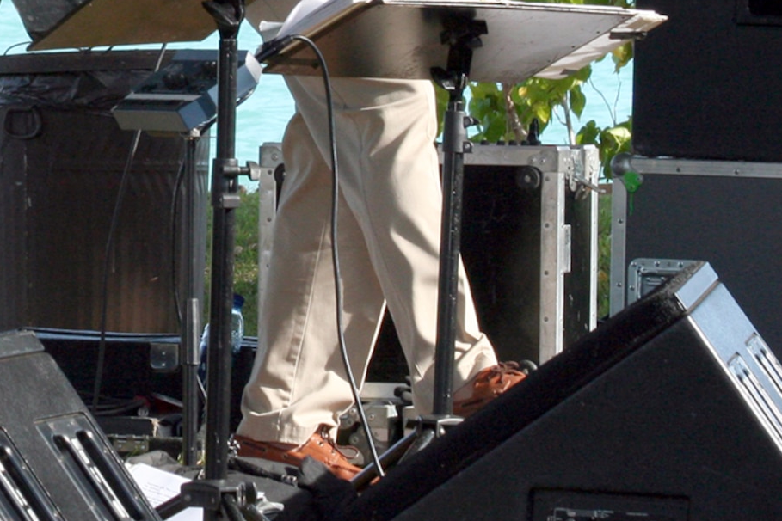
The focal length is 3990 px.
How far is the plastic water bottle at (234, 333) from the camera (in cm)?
886.7
